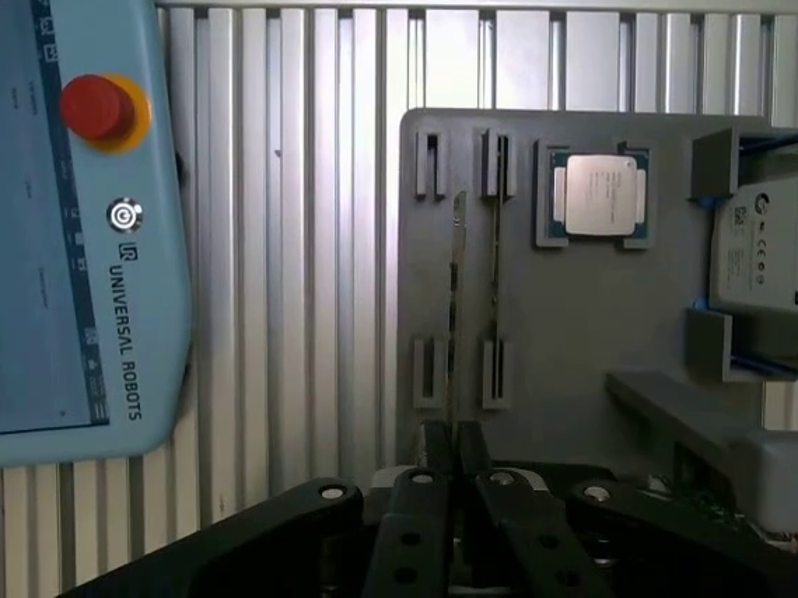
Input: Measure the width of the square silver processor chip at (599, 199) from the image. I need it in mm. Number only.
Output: 43
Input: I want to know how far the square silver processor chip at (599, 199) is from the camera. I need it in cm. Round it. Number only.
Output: 29
